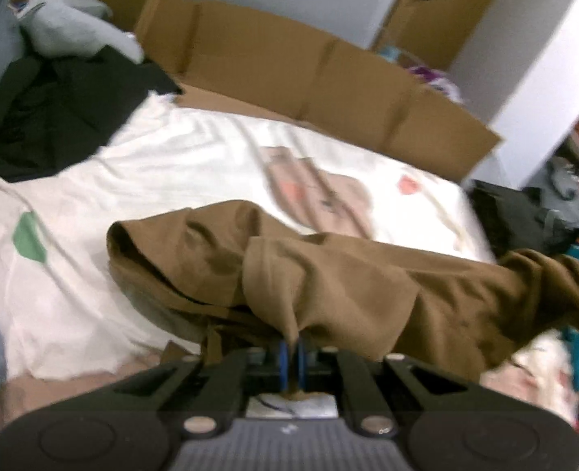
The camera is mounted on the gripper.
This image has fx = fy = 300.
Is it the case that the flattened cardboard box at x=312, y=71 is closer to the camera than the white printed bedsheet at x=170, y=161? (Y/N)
N.
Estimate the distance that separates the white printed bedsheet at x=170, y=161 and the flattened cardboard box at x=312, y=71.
0.377 m.
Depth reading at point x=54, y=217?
0.281 m.
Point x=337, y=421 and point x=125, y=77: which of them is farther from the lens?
Point x=125, y=77.
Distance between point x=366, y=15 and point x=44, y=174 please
0.667 m.
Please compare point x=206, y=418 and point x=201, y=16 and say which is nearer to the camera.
Point x=206, y=418.
